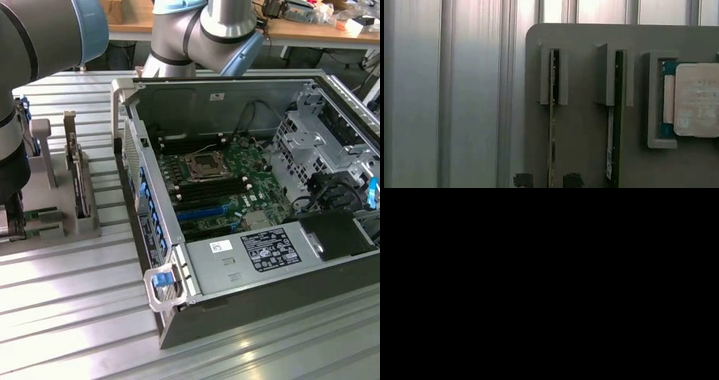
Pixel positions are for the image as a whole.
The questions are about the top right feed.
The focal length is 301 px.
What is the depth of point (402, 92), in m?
0.199
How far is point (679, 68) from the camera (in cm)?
17.3
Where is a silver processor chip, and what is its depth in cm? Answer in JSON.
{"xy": [706, 99], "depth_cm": 17.3}
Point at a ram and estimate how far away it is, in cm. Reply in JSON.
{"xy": [552, 125], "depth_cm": 16.8}
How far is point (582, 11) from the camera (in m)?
0.195
